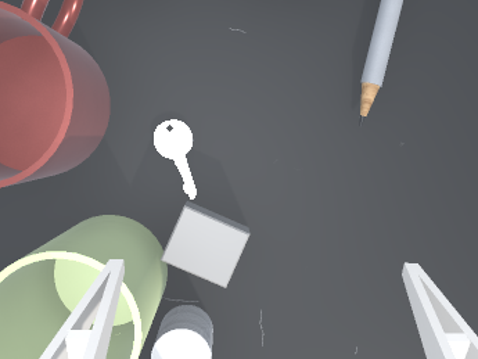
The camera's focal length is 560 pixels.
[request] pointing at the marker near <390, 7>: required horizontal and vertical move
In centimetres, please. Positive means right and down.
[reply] 7.9, -1.6
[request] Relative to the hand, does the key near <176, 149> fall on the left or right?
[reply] left
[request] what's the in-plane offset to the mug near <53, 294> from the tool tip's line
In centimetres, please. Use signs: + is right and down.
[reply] -11.6, 12.2
